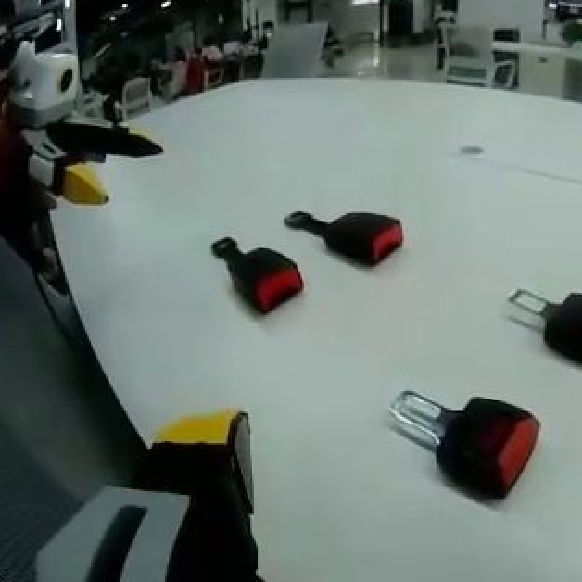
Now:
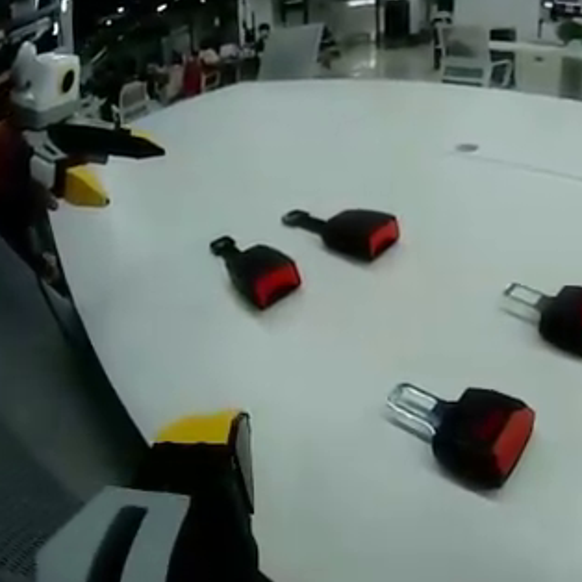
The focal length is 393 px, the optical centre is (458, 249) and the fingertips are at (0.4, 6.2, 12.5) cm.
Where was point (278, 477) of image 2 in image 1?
[278, 478]
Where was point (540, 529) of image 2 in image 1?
[542, 537]
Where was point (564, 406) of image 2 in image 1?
[569, 415]
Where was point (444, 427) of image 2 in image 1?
[449, 437]
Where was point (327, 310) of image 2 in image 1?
[329, 314]
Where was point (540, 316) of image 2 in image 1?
[545, 323]
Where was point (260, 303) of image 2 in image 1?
[262, 306]
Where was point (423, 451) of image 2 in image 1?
[427, 460]
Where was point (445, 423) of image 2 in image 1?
[450, 433]
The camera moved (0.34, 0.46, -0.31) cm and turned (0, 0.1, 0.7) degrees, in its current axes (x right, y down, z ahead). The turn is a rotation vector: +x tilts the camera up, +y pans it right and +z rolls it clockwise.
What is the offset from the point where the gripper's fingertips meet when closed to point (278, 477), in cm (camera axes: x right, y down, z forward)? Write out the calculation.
In image 1: (278, 478)
Lens distortion: too large to triangulate
Depth by eye ≈ 18.9 cm
Right of the camera ≈ -10.8 cm
Down from the camera ≈ 13.7 cm
From the fingertips = (right, down, depth) - fingertips = (-10.8, 13.7, 18.9) - (0.4, 6.2, 12.5) = (-11.2, 7.5, 6.4) cm
Between the fingers? no
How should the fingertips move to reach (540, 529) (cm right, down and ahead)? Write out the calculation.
In image 1: (542, 537)
Lens distortion: too large to triangulate
Depth by eye ≈ 16.8 cm
Right of the camera ≈ 4.4 cm
Down from the camera ≈ 15.0 cm
From the fingertips = (right, down, depth) - fingertips = (4.4, 15.0, 16.8) - (0.4, 6.2, 12.5) = (4.0, 8.8, 4.3) cm
Between the fingers? no
